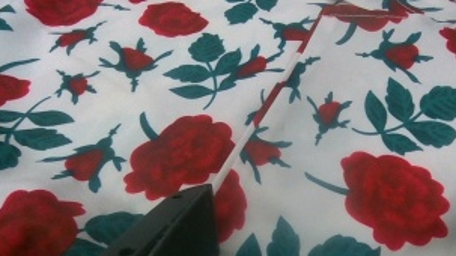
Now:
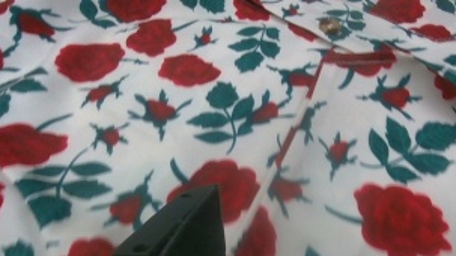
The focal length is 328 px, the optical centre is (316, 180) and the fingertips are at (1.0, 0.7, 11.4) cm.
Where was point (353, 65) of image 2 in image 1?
[356, 18]
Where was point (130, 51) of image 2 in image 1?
out of view
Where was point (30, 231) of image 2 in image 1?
out of view
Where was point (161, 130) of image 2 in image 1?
[134, 81]
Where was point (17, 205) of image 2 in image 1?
out of view
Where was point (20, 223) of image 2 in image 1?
out of view
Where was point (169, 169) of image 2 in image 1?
[138, 123]
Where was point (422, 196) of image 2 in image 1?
[420, 169]
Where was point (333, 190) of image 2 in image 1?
[317, 155]
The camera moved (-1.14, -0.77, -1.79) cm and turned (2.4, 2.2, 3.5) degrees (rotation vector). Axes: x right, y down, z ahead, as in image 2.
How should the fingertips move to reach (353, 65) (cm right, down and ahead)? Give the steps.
In image 1: (356, 18)
Lens distortion: small
With the camera's turn undone = (356, 18) rotated by (-2.4, -2.2, -3.5) degrees = (333, 34)
Shift in y = 34 - 65 = -31 px
Pixels from centre = 34 - 180 = -146 px
Depth = (focal length × move down - pixels from centre × move ahead) / shift = (328 × (-0.77) - (-146) × (-1.79)) / (-31) = (-252.56 - 261.34) / (-31) = -513.9 / (-31) = 16.6 cm
Right of the camera = (x - centre x) × depth / focal length = (353 - 316) × 16.6 / 328 = 1.9 cm
Down from the camera = (y - centre y) × depth / focal length = (65 - 180) × 16.6 / 328 = -5.8 cm
From the fingertips = (right, down, depth) - fingertips = (1.9, -5.8, 16.6) - (1.0, 0.7, 11.4) = (0.9, -6.5, 5.2) cm
If I closed now, would that point be between the fingertips? no
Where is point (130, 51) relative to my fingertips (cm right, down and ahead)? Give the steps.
In image 1: out of view, so can't triangulate
Depth by eye ≈ 18.2 cm
Right of the camera ≈ -10.5 cm
Down from the camera ≈ -7.2 cm
From the fingertips = (right, down, depth) - fingertips = (-10.5, -7.2, 18.2) - (1.0, 0.7, 11.4) = (-11.5, -7.9, 6.8) cm
If I closed now, would that point be between the fingertips? no
